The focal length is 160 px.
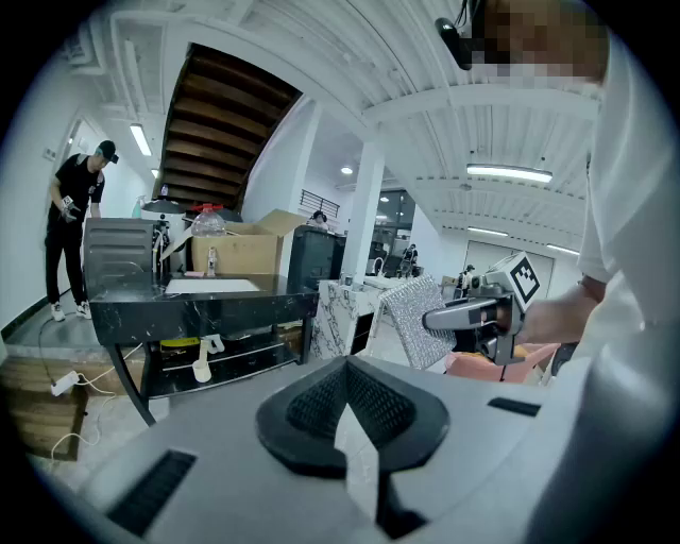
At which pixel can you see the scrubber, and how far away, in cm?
[410, 319], 20.3 cm

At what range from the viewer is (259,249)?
1.038 meters

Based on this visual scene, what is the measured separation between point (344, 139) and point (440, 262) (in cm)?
516.3

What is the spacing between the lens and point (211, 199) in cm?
205.7

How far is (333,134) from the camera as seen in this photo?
2.789 m

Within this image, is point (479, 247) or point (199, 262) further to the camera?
point (479, 247)

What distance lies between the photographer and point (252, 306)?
2.109ft

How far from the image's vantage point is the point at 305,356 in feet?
3.128

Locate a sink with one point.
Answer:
[209,284]

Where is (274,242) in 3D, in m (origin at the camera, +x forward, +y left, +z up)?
(1.100, 0.487, 0.229)

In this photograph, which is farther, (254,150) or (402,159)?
(402,159)

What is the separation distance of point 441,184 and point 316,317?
3.376 meters

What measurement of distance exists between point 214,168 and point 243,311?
2.420 metres

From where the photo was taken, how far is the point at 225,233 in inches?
39.70

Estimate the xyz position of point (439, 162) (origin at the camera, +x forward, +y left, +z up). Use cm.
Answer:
(213.7, -163.8, 189.9)

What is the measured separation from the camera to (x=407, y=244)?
5671 mm

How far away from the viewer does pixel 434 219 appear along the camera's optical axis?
463.9 cm

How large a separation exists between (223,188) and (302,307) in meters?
2.533

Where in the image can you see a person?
(73, 228)

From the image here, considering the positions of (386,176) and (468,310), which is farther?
(386,176)
